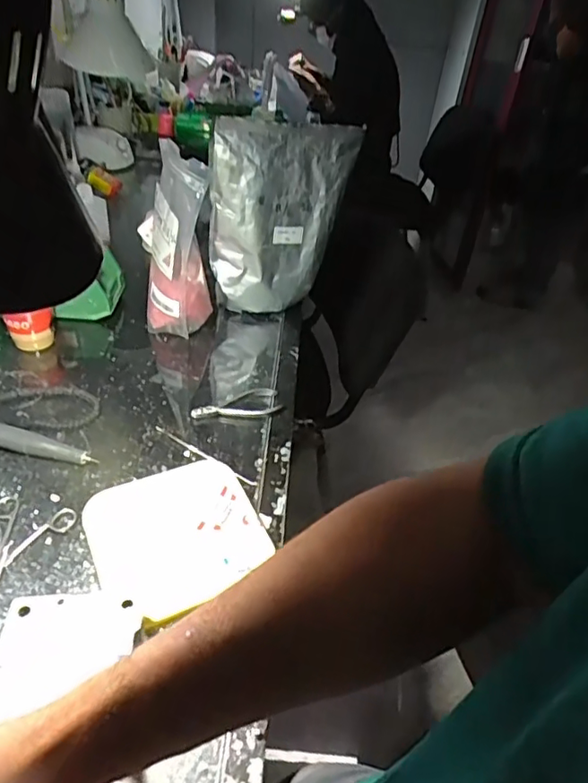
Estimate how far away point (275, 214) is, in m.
0.885
